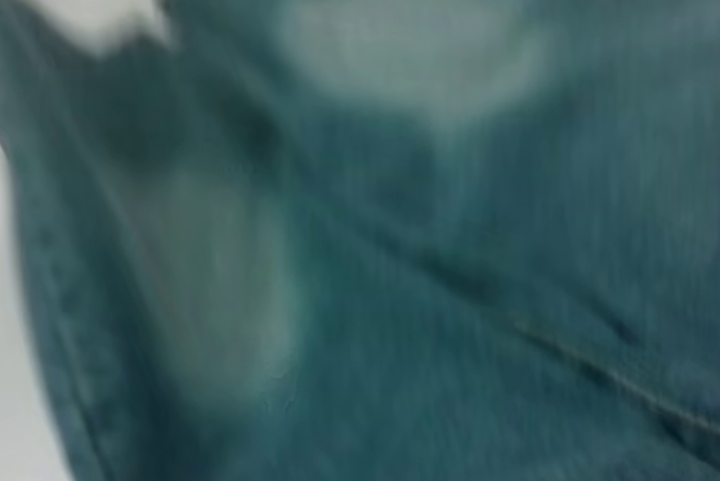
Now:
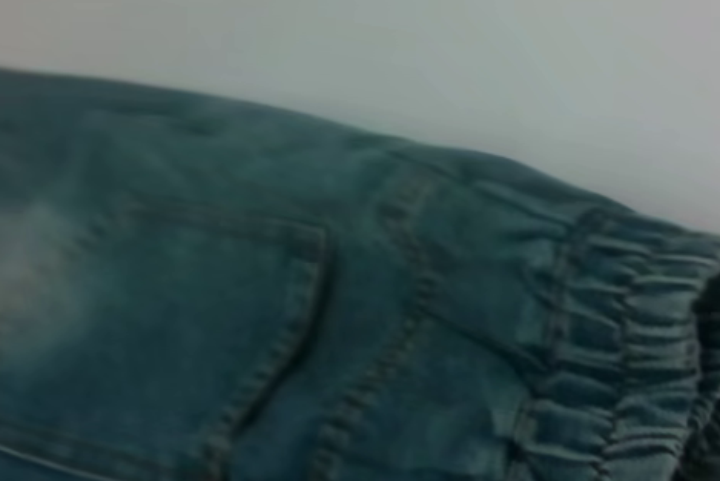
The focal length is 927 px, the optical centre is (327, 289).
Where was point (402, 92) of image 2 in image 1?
out of view
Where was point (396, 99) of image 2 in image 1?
out of view
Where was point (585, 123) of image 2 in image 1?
out of view
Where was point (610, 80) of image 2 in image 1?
out of view
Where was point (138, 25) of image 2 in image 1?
out of view
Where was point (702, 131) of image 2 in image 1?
out of view
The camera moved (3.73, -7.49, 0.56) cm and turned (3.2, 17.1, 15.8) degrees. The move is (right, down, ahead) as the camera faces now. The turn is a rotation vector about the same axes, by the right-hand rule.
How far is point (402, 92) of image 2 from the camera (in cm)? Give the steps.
In image 1: out of view, so can't triangulate
Depth ≈ 39.1 cm
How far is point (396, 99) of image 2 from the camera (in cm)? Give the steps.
In image 1: out of view, so can't triangulate
Depth ≈ 39.1 cm
